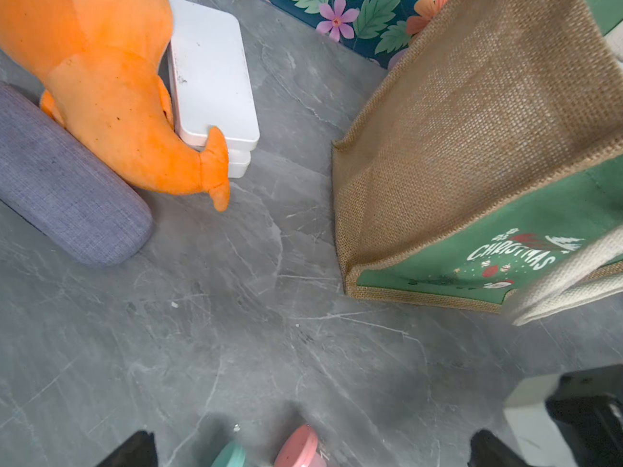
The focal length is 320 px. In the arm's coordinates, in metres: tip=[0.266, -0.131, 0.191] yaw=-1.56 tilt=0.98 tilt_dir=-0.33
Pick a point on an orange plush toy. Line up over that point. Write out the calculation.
Orange plush toy: at (83, 28)
Going straight down, the gripper lands at: (214, 432)
Offset right in the image ~ -0.129 m
Offset up in the image ~ 0.233 m
Image right, in the arm's axes = (cos(yaw), sin(yaw)) = (cos(-1.56), sin(-1.56)) = (0.011, -1.000)
Image up, in the arm's axes = (-sin(yaw), cos(yaw)) = (1.000, 0.011)
Move = offset right * image right + offset up * image up = -0.129 * (0.011, -1.000) + 0.233 * (1.000, 0.011) = (0.232, 0.132) m
New position = tip + move = (0.266, -0.131) + (0.232, 0.132) = (0.498, 0.001) m
Distance to move = sqrt(0.232**2 + 0.132**2) = 0.267 m
Lined up to begin with (within 0.02 m)? 0.267 >= 0.02, so no
